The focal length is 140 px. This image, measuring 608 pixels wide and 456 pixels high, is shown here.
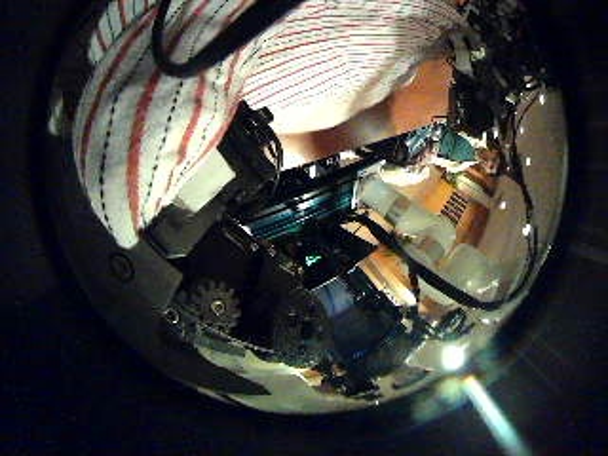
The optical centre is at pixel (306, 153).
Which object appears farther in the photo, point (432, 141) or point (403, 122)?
point (432, 141)

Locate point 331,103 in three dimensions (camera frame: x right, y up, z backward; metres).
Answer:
(0.039, 0.077, -0.213)

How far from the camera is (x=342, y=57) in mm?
173

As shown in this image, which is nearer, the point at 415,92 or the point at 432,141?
the point at 415,92

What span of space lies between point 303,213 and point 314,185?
89mm

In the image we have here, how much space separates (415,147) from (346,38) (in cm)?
82.2

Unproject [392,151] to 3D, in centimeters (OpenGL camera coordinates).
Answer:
(50.6, 1.6, -76.8)

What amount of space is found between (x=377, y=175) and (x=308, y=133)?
0.338 meters

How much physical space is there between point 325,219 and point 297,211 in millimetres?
130

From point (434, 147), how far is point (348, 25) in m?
1.042

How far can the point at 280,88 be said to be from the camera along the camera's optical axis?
0.162 m

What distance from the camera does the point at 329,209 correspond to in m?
0.432

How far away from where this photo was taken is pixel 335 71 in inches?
7.13

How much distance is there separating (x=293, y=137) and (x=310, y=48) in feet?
0.412

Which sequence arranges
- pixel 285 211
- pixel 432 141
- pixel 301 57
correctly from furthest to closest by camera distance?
pixel 432 141, pixel 285 211, pixel 301 57

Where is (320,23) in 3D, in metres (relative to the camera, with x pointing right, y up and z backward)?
(0.016, 0.153, -0.130)

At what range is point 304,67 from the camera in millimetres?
159

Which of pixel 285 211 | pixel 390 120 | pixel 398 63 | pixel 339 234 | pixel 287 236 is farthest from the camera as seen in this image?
pixel 339 234

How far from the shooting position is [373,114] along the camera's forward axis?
27.4 cm

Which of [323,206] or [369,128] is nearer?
[369,128]

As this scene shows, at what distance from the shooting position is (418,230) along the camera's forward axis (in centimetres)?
27.2

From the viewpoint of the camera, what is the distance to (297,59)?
148 millimetres

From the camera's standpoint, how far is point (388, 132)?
320mm
